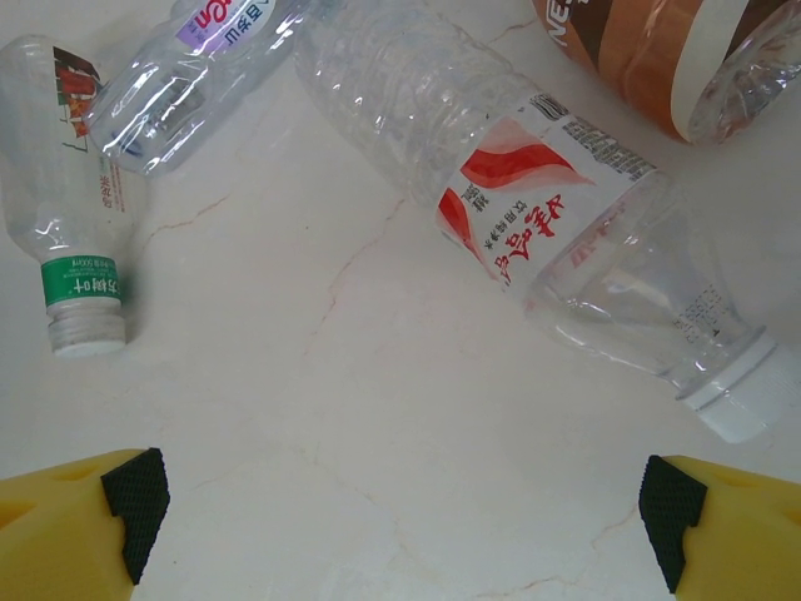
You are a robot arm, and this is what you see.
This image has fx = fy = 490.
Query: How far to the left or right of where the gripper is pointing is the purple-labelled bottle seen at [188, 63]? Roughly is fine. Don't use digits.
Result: left by twelve centimetres
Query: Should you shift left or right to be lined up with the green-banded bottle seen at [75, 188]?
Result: left
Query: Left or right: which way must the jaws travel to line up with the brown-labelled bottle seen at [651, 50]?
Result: right
